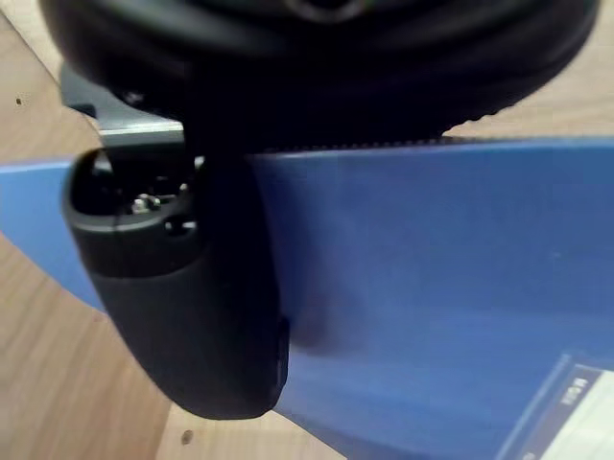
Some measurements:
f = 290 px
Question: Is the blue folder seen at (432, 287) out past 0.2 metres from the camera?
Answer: No

